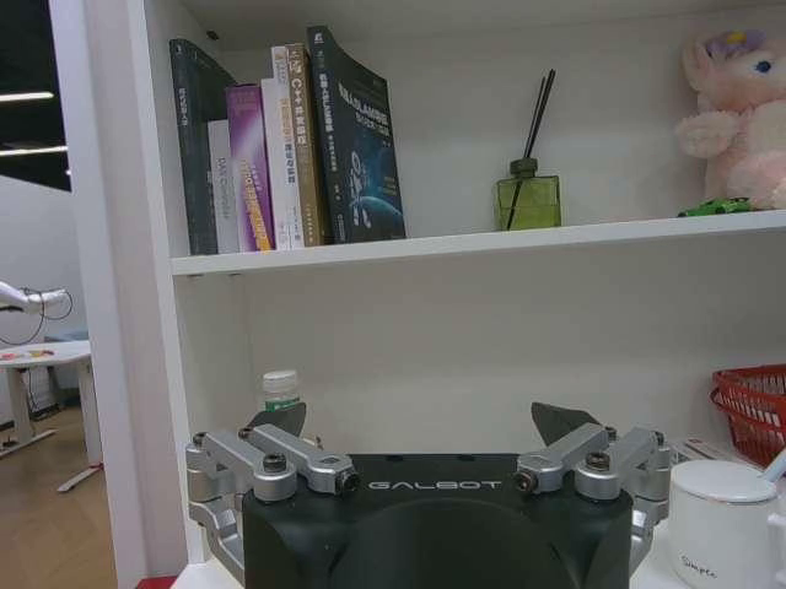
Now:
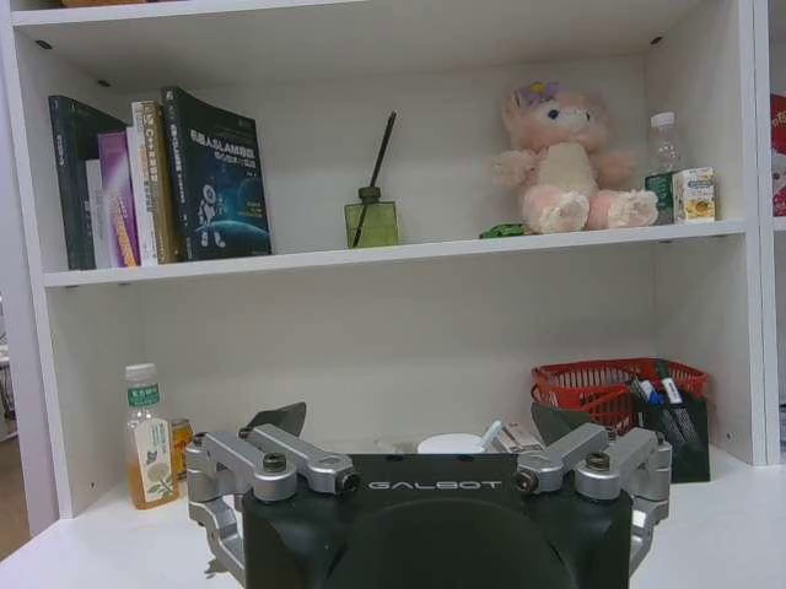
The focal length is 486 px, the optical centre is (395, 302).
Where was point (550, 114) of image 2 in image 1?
[759, 67]
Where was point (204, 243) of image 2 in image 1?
[356, 222]
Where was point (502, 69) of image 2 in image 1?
[682, 18]
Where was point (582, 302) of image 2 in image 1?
[770, 296]
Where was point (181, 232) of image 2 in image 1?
[330, 208]
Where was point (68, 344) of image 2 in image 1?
[192, 346]
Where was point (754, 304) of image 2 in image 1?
out of view
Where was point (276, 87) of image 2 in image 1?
[412, 42]
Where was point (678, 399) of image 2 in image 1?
out of view
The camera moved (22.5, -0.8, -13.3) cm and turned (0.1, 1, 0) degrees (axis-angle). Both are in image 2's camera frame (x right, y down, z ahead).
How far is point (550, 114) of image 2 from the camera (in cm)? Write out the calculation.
In image 1: (759, 67)
Lens distortion: small
Without the rotation = (759, 67) rotated by (-0.1, -1, 0) degrees = (746, 71)
Disparity in x = 746 - 550 = 196 px
Pixels from centre = 746 - 395 = 351 px
Depth = (focal length × move right - pixels from centre × move ahead) / disparity = (486 × 22.5 - 351 × (-13.3)) / 196 = (10935 - (-4668.3)) / 196 = 15603.3 / 196 = 79.6 cm
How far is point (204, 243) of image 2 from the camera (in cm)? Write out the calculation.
In image 1: (356, 222)
Lens distortion: small
Without the rotation = (356, 222) rotated by (-0.1, -1, 0) degrees = (347, 223)
Disparity in x = 347 - 204 = 143 px
Pixels from centre = 347 - 395 = -48 px
Depth = (focal length × move right - pixels from centre × move ahead) / disparity = (486 × 22.5 - (-48) × (-13.3)) / 143 = (10935 - 638.4) / 143 = 10296.6 / 143 = 72.0 cm
